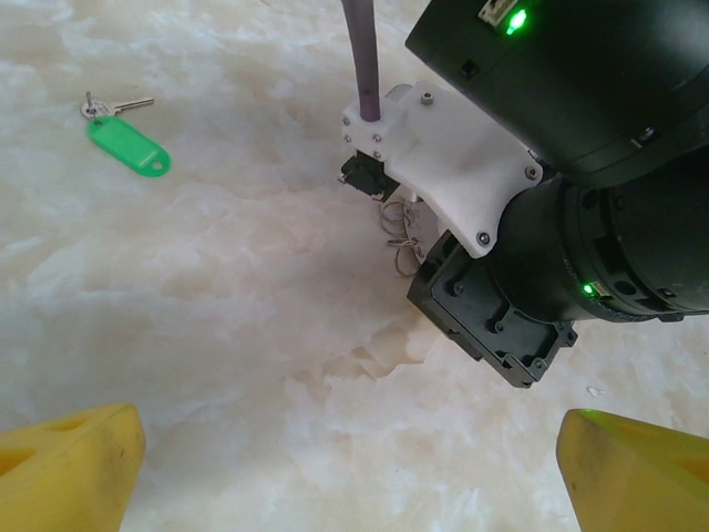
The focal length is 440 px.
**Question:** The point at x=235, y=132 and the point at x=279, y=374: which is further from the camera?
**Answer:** the point at x=235, y=132

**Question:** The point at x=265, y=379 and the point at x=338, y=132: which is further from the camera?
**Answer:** the point at x=338, y=132

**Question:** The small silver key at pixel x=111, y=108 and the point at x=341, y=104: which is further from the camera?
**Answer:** the point at x=341, y=104

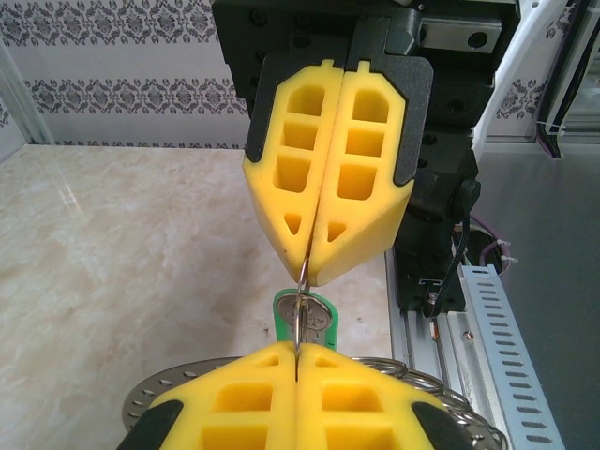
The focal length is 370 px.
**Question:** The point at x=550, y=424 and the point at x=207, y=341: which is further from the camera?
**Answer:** the point at x=207, y=341

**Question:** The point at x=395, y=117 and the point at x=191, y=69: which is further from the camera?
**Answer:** the point at x=191, y=69

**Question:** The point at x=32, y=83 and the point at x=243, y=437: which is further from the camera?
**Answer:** the point at x=32, y=83

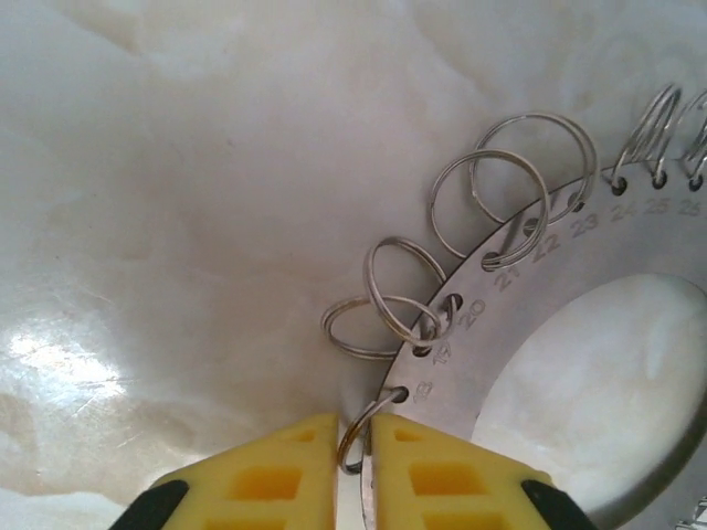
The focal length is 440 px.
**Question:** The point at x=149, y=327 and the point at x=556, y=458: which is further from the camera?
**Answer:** the point at x=556, y=458

